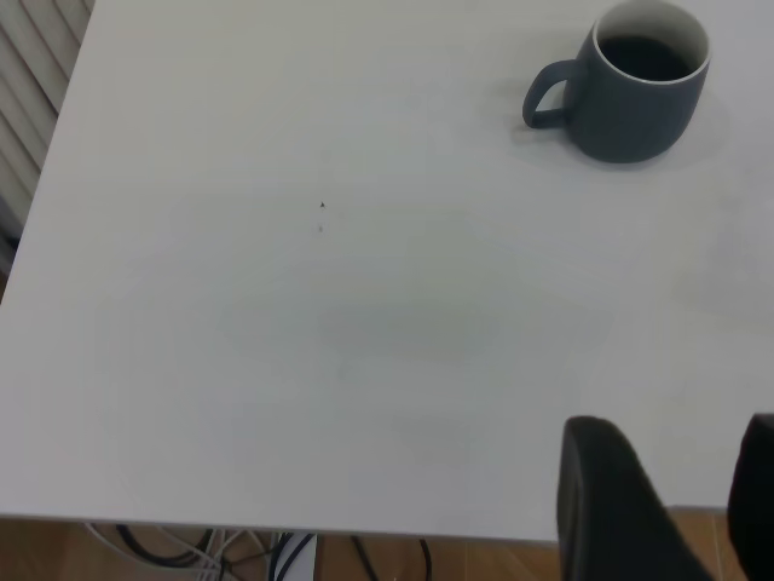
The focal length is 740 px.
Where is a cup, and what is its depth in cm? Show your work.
Position in the image: (617, 114)
Edges: (578, 54), (693, 110)
Span in pixels = √((693 − 578)² + (110 − 54)²) = 128 px
Physical span ≈ 9.1 cm
Depth = focal length × physical span ÷ span in pixels = 740 × 9.1 ÷ 128 = 52.6 cm
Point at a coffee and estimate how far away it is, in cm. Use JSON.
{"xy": [646, 59], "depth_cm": 54.4}
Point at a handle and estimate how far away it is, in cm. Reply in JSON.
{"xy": [560, 72], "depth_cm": 52.1}
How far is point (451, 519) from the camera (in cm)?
46.2
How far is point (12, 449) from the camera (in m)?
0.487
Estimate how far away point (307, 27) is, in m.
0.645
